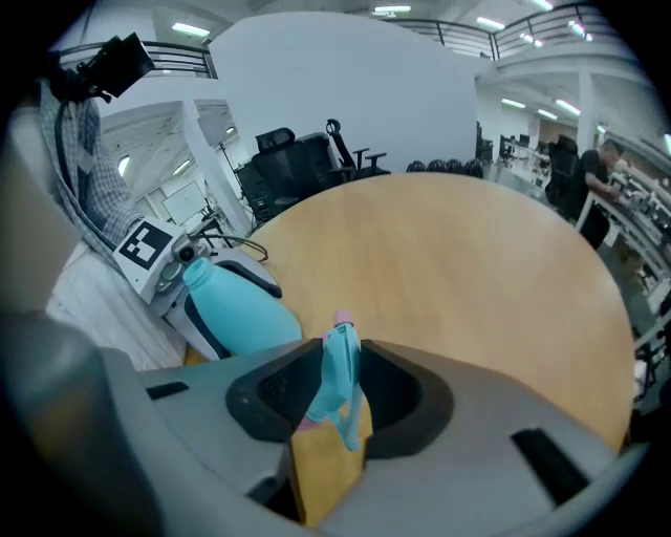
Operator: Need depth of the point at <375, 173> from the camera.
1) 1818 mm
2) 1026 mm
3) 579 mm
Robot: 1
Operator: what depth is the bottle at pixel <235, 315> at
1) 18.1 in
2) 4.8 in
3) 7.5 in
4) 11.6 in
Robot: 2
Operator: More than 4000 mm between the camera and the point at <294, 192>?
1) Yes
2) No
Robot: 2
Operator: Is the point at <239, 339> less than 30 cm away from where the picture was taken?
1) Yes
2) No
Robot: 1
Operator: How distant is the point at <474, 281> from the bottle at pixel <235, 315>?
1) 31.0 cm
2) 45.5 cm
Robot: 1
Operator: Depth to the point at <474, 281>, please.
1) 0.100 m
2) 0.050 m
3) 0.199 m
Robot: 3
